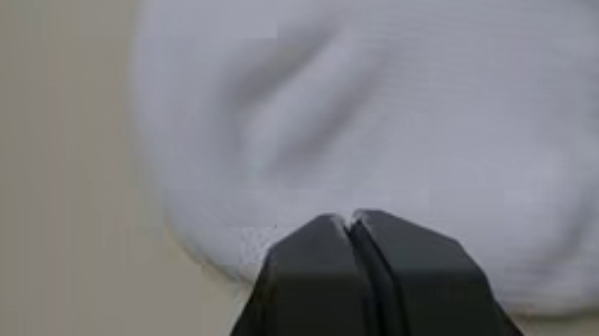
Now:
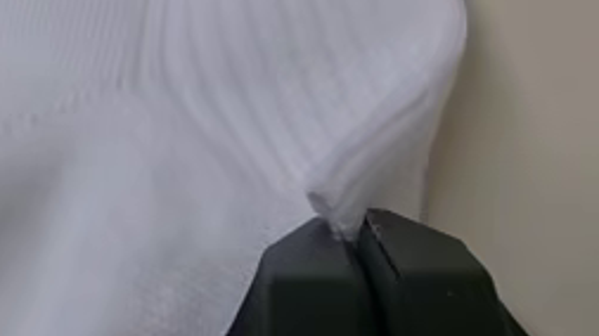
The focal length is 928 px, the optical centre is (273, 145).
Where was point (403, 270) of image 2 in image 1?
on the gripper
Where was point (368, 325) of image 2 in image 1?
on the gripper
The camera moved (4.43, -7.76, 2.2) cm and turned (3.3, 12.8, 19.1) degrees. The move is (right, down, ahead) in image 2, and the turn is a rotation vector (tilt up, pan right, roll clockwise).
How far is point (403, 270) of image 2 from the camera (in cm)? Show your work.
Match in image 1: it moves with the camera, so can't triangulate
Depth ≈ 7.4 cm
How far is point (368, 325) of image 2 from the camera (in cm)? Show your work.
Match in image 1: it moves with the camera, so can't triangulate
Depth ≈ 7.2 cm
